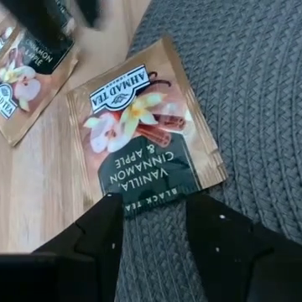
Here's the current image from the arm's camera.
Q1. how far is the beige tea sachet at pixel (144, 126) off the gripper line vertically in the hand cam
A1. 2.3 centimeters up.

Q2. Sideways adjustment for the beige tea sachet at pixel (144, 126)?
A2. 0.3 centimeters to the left.

